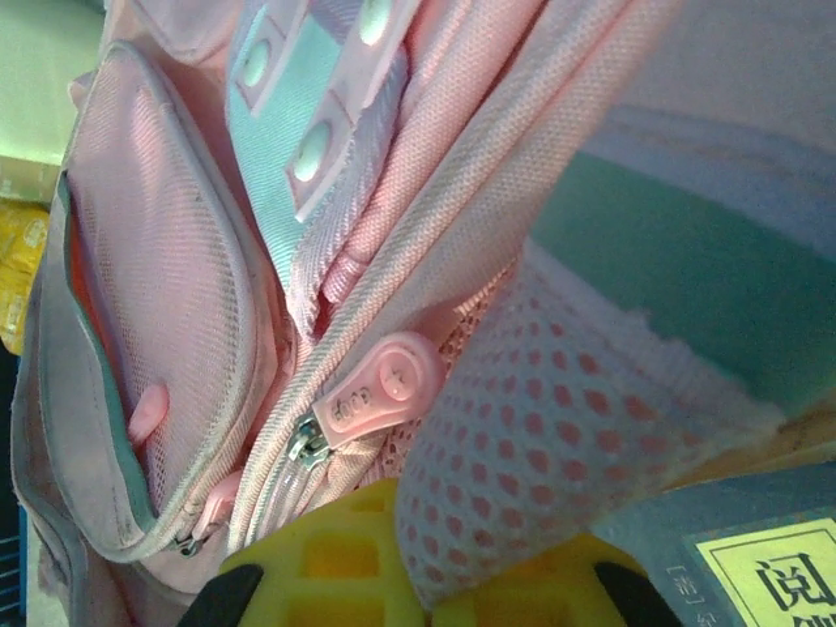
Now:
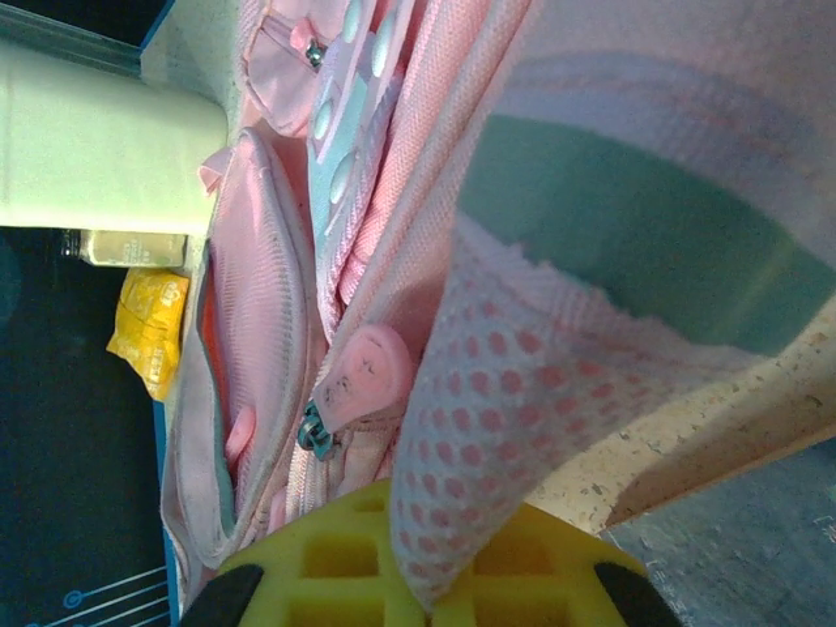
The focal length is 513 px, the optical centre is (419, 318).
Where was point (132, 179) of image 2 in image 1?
out of view
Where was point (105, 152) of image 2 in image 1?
out of view
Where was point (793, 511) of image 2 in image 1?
[649, 556]
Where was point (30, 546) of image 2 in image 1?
out of view
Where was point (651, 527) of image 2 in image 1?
hidden
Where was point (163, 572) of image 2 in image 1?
[15, 543]
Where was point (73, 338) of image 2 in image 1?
out of view
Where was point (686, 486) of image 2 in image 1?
hidden
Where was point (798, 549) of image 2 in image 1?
hidden
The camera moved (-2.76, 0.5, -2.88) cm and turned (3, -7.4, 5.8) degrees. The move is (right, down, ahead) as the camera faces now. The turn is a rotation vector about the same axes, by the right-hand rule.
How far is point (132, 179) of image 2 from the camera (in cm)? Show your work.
Match in image 1: out of view, so can't triangulate
Depth ≈ 41.3 cm
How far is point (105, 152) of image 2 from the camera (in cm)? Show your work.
Match in image 1: out of view, so can't triangulate
Depth ≈ 39.1 cm
